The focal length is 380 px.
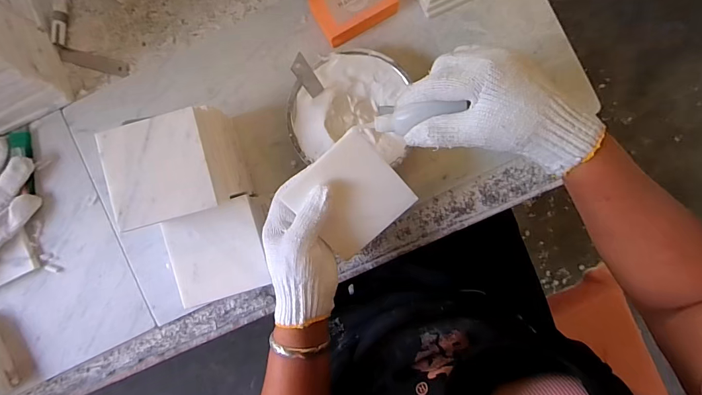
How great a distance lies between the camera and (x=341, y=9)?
44.2 centimetres

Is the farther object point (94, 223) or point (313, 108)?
point (94, 223)

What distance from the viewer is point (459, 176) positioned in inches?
18.53

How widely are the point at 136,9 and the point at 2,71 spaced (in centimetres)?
17.3

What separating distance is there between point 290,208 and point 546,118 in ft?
0.768

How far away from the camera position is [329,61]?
43.3 centimetres

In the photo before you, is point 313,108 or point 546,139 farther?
point 313,108

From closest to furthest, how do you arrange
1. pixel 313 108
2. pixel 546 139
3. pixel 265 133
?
pixel 546 139, pixel 313 108, pixel 265 133

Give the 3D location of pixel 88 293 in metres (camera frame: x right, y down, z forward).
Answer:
(-0.332, 0.121, 0.474)

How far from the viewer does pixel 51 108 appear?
471 millimetres

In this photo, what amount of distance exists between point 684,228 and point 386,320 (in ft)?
1.075

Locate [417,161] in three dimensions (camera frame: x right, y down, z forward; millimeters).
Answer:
(81, -44, 464)

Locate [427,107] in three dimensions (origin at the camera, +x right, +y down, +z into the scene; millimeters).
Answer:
(65, -77, 323)

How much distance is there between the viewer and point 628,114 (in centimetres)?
130.0

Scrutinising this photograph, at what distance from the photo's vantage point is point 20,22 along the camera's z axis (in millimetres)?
448

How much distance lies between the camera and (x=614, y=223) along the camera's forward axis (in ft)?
1.031

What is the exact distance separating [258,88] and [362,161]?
0.656 ft

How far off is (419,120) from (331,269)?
6.68 inches

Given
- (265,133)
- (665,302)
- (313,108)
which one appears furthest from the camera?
(265,133)

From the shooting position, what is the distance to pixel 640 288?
0.344 meters

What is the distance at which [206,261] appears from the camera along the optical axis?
0.412 m

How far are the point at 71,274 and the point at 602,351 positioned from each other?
77.6cm
